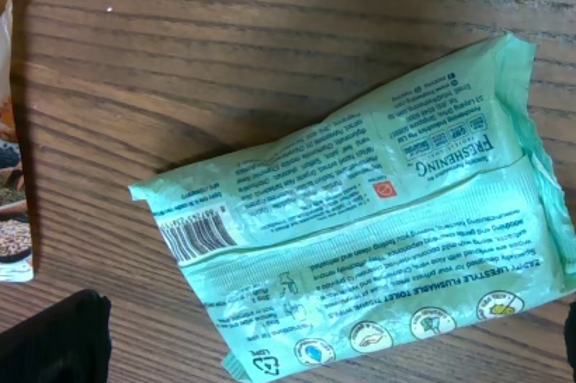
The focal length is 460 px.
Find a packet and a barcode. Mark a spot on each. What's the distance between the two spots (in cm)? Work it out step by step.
Packet: at (367, 234), depth ≈ 12.6 cm
Barcode: at (194, 234), depth ≈ 13.5 cm
Offset in the image plane ≈ 5.1 cm
Depth offset = 13.5 − 12.6 = 0.9 cm
Total distance = √(offset in the image plane² + depth offset²) = √(5.1² + 0.9²) = 5.2 cm
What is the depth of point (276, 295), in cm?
13.6
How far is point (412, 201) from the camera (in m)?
0.121
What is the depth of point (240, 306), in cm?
14.0
